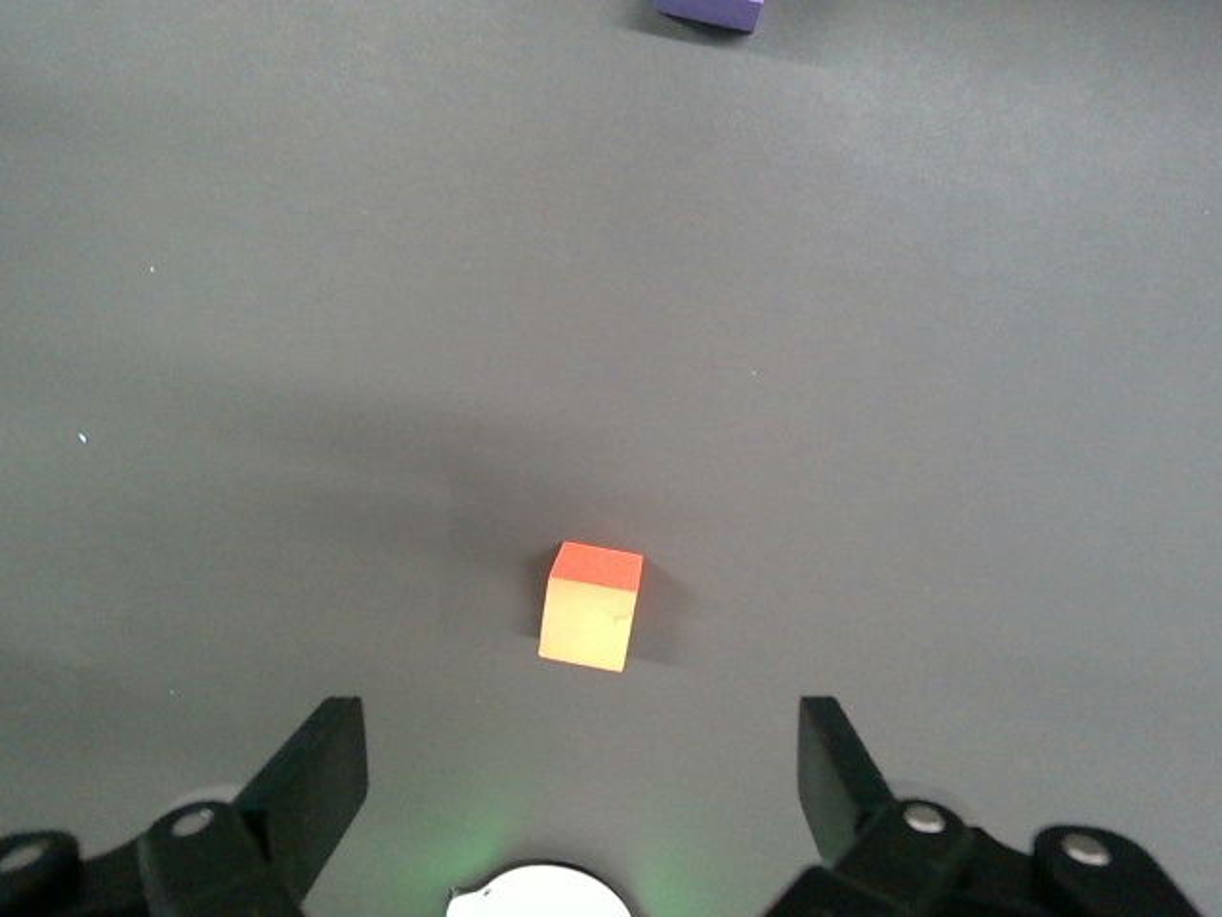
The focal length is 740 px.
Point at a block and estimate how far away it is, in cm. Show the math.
Position in the image: (596, 581)
Edge pixels: (579, 663), (600, 546)
Apparent size = √((600 - 579)² + (663 - 546)²) = 119 px
Actual size ≈ 8.3 cm
Distance from the camera = focal length × actual size / apparent size = 740 × 8.3 / 119 = 51.6 cm
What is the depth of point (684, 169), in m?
0.465
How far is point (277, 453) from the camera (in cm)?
54.8
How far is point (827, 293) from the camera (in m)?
0.479
